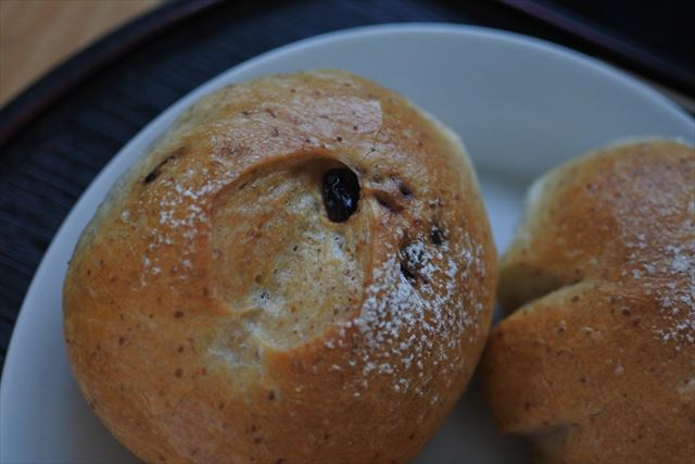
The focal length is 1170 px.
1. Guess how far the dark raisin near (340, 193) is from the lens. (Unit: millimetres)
242 millimetres
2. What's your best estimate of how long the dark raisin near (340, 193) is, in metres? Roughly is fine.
0.01 metres
